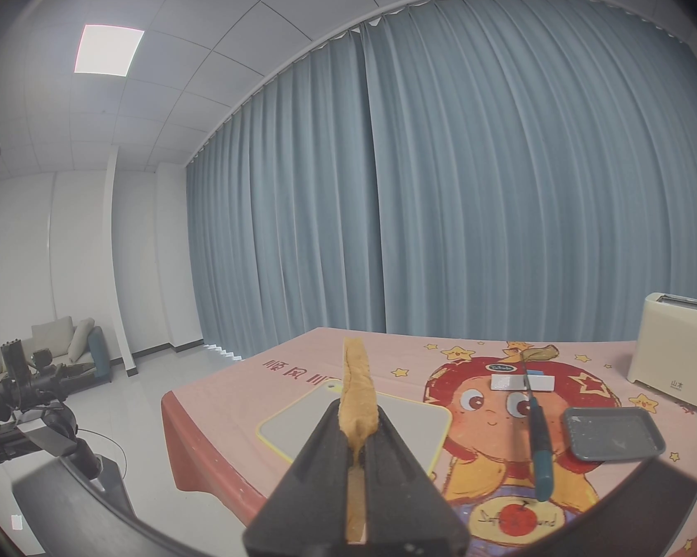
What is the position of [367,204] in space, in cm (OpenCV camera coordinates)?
(10.8, -42.2, 118.5)

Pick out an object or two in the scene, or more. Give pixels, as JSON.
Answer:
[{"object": "blue-handled knife", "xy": [539, 438]}]

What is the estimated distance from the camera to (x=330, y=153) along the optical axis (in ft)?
4.268

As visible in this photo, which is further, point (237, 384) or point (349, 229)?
point (349, 229)

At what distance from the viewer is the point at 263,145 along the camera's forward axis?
169.5 centimetres

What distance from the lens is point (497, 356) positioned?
41.9 centimetres

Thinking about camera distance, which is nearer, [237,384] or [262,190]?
[237,384]

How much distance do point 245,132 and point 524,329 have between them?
9.023ft

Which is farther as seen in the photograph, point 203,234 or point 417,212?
point 203,234

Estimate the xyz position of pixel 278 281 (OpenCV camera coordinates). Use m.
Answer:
(-0.574, 0.021, 1.726)

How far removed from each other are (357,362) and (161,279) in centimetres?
367.0

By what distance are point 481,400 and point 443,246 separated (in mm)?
905

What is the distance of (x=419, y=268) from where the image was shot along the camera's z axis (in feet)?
3.582

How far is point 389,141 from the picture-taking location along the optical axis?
1085mm

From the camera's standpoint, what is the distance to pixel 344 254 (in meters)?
1.307

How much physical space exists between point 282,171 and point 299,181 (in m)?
0.235

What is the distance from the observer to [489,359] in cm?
41.7

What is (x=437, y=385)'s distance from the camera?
1.167 ft
